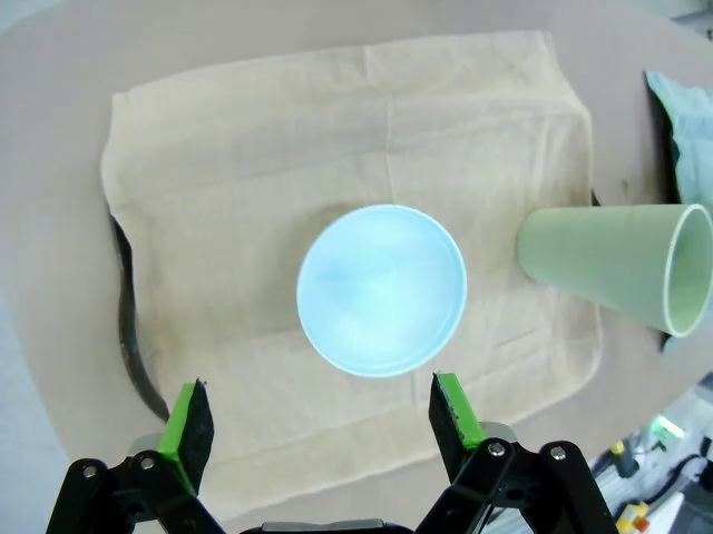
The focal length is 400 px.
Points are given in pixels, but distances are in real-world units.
1. Pixel (365, 394) is how far from pixel (70, 166)? No need to be exact. Say it as you would aloud.
two hundred ninety-five millimetres
2. Which is the more faraway one, pixel (588, 333) or pixel (257, 478)?
pixel (588, 333)
3. Distance from camera: which is greater, pixel (544, 135) or pixel (70, 166)?
pixel (544, 135)
4. Is pixel (365, 394) or pixel (263, 176) the nearer one?
pixel (263, 176)
5. Between pixel (367, 272) and pixel (588, 333), how far is it? No need to be exact. Say it as you would aloud.
two hundred forty-five millimetres
6. Need depth of pixel (367, 272) from the camera. No need to be exact. Say it as you would aloud.
two hundred ninety-three millimetres
